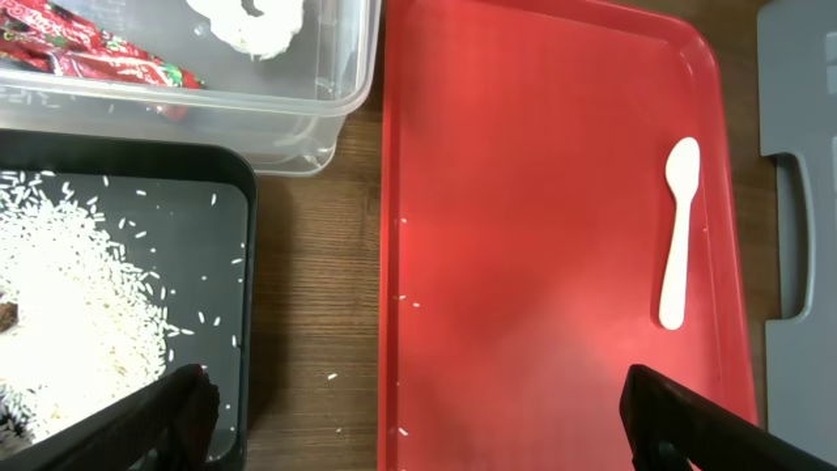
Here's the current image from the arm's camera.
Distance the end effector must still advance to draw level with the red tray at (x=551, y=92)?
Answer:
285 mm
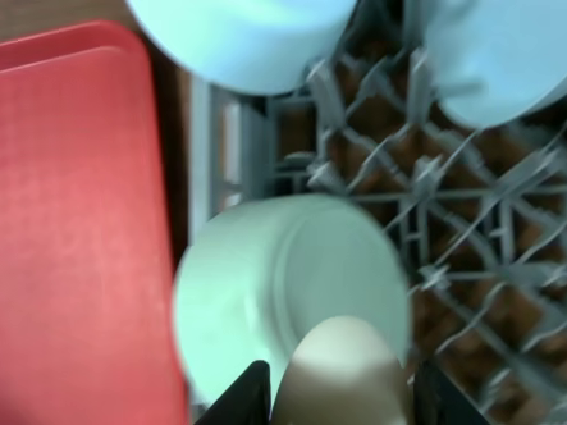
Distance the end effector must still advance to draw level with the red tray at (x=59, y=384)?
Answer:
156 mm
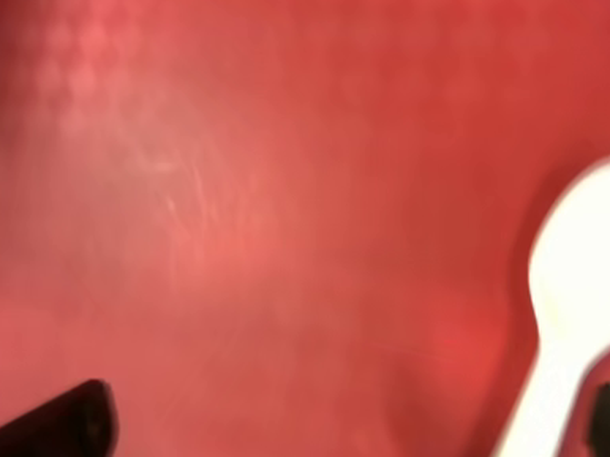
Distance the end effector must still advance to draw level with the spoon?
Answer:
55 mm
